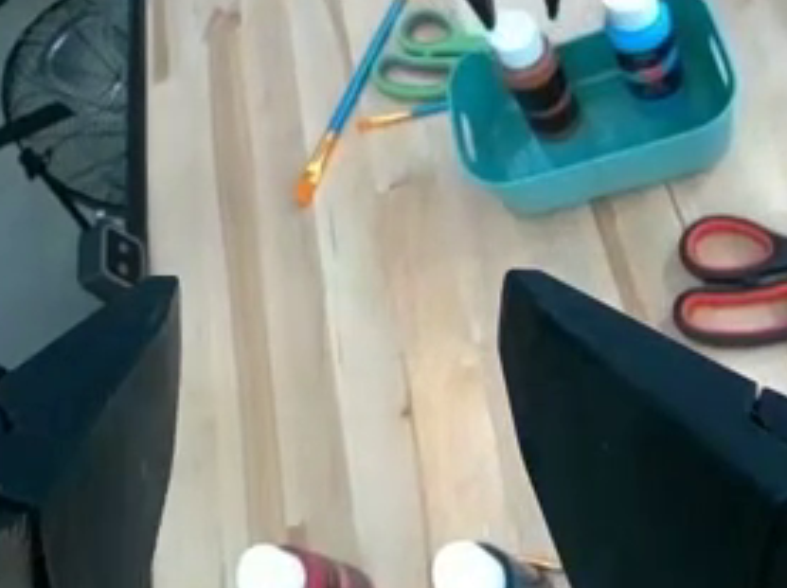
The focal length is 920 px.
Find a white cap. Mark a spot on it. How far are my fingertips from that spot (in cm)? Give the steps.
Where the fingertips would meet: pixel (360, 320), depth ≈ 10.9 cm
White cap: pixel (271, 572), depth ≈ 43.5 cm
Forward = object depth - fingertip depth = 43.5 - 10.9 = 32.6 cm
Right of the fingertips ≈ -1.0 cm
Down from the fingertips ≈ 17.5 cm
Total distance = sqrt(forward^2 + right^2 + down^2) = sqrt(32.6^2 + (-1.0)^2 + 17.5^2) = 37.0 cm
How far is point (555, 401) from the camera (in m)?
0.091
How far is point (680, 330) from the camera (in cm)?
49.1
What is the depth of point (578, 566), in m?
0.087
